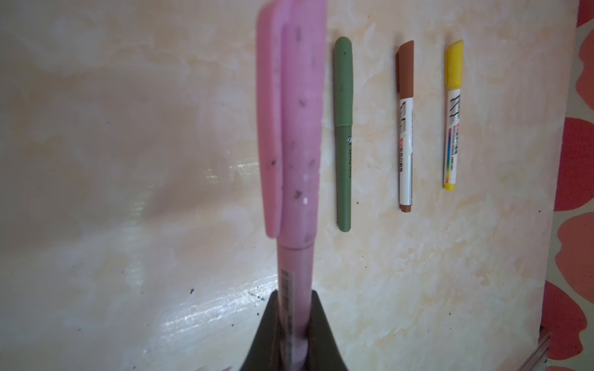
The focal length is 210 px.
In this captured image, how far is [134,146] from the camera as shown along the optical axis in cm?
11.3

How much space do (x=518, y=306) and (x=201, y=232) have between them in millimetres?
564

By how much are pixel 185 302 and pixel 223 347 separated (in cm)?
4.5

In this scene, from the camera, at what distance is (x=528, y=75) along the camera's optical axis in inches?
11.88

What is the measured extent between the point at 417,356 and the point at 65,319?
0.335 m

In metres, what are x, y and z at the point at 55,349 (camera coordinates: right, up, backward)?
(-0.123, -0.082, -0.108)

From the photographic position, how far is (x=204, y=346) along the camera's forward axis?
0.141 m

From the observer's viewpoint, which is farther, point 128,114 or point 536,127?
point 536,127

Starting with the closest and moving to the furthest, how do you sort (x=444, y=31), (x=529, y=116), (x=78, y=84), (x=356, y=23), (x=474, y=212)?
(x=78, y=84) → (x=356, y=23) → (x=444, y=31) → (x=474, y=212) → (x=529, y=116)

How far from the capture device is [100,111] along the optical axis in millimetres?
106

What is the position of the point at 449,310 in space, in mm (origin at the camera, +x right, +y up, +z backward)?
(208, -160, -275)

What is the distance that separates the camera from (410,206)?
0.203 metres

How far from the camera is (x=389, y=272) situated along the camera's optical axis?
21.5cm

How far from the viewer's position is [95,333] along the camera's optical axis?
0.375ft

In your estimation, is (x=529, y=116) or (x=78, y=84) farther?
(x=529, y=116)

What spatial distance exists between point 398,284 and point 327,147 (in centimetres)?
16.6

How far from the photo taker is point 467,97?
0.792 feet
